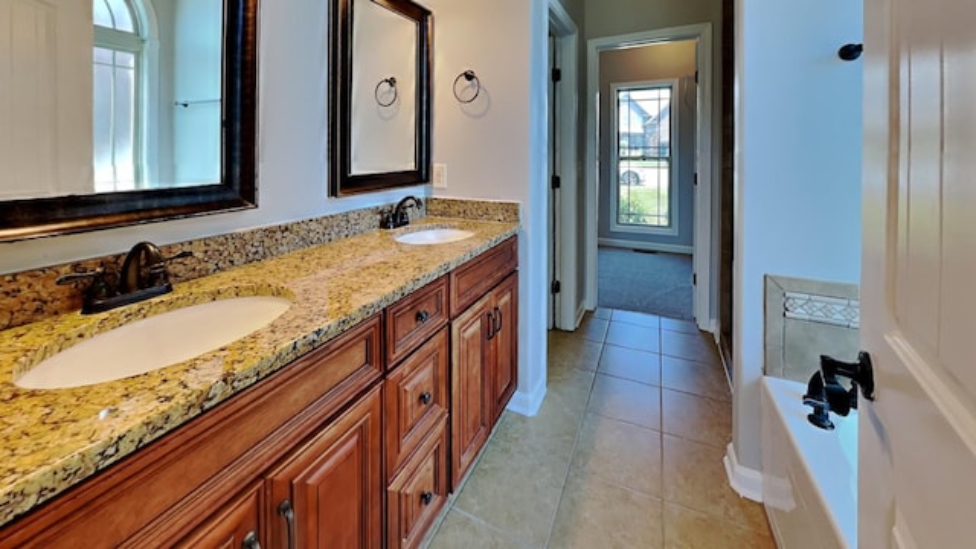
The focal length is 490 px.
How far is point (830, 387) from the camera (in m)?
0.784
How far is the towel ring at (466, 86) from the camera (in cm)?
231.1
